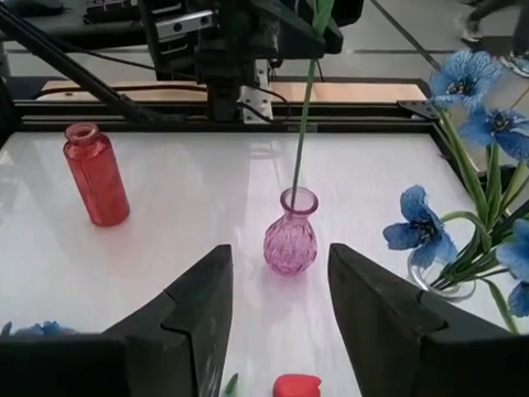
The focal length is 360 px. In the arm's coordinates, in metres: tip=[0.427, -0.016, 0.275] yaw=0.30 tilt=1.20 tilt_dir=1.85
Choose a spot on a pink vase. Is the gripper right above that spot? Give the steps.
Pink vase: at (291, 239)
Spot straight below the gripper: below the image
Error right in the image ≈ 0.045 m
Error up in the image ≈ 0.185 m
Image right, in the arm's axes = (cos(yaw), sin(yaw)) = (cos(0.30), sin(0.30)) = (0.955, 0.296)
Image up, in the arm's axes = (-sin(yaw), cos(yaw)) = (-0.296, 0.955)
Move = error right · image right + error up · image up = 0.045 · (0.955, 0.296) + 0.185 · (-0.296, 0.955) = (-0.012, 0.190) m
Target = tip + move = (0.427, -0.016) + (-0.012, 0.190) = (0.415, 0.174) m
Length of the move = √((-0.012)² + 0.190²) = 0.190 m
Lined up (within 0.02 m)? 0.190 ≥ 0.02, so no
